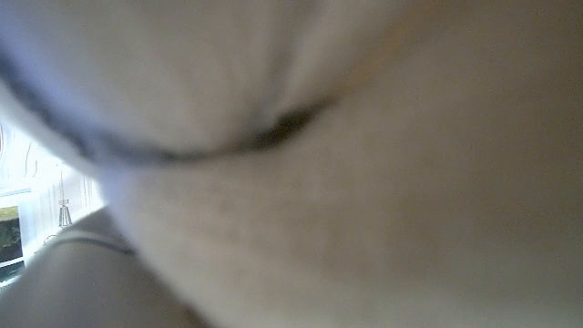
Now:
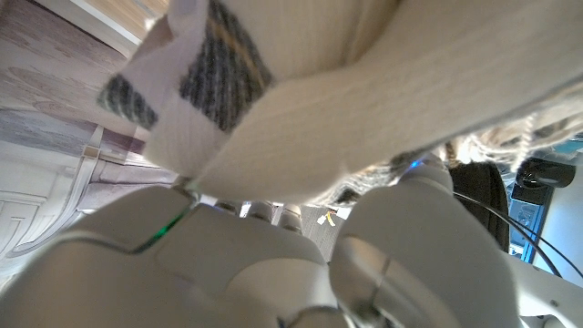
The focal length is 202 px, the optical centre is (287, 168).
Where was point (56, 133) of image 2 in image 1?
out of view
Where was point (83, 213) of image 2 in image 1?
[94, 103]
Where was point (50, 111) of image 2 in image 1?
out of view
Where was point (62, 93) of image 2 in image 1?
out of view
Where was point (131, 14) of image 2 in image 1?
out of view
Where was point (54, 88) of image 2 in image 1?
out of view
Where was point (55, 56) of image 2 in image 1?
out of view
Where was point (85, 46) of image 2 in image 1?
out of view
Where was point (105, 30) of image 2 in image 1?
out of view
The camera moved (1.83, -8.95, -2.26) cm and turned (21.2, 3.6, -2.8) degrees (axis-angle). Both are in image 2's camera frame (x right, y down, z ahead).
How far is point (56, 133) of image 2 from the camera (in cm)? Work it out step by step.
Same point in image 1: out of view, so can't triangulate
Depth by eye ≈ 41.7 cm
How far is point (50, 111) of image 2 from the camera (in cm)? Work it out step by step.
Same point in image 1: out of view, so can't triangulate
Depth by eye ≈ 40.7 cm
